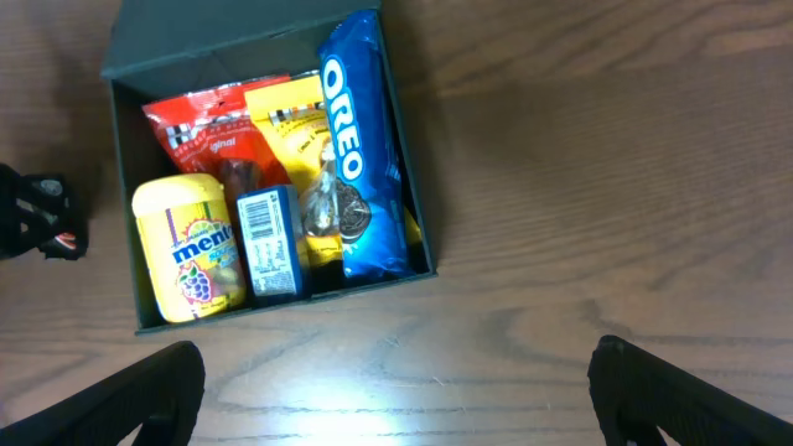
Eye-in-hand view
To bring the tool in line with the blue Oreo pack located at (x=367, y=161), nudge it left.
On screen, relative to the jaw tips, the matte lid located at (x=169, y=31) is higher.
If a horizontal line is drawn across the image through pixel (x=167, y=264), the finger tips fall below it.
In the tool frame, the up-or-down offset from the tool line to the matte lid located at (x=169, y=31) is 7.6 centimeters up.
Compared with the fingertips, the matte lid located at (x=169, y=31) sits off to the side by 15.8 centimeters left.
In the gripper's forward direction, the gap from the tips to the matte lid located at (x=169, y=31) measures 23.5 centimeters.
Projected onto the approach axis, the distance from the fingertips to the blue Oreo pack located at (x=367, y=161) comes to 16.8 centimeters.
